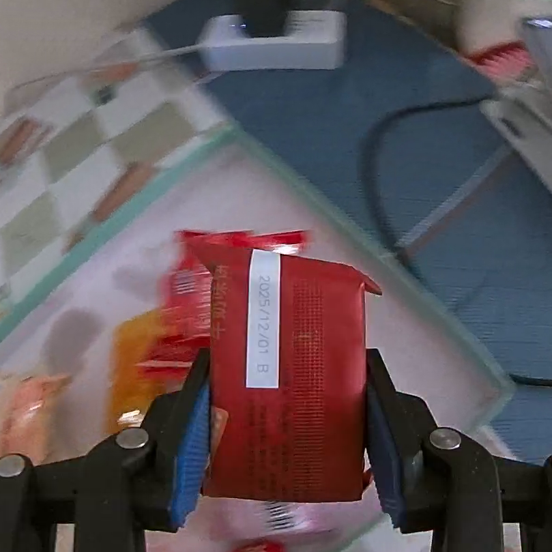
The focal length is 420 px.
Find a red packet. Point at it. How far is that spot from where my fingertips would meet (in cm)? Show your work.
Where the fingertips would meet: pixel (286, 364), depth ≈ 12.9 cm
Red packet: pixel (288, 327), depth ≈ 10.3 cm
Ahead = object depth − fingertip depth = 10.3 − 12.9 = -2.6 cm
Right of the fingertips ≈ 0.0 cm
Down from the fingertips ≈ -1.7 cm
Straight-line distance = √(ahead² + right² + down²) = √((-2.6)² + 0.0² + (-1.7)²) = 3.1 cm
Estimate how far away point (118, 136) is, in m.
0.33
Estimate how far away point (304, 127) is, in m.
0.30
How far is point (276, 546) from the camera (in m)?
0.17
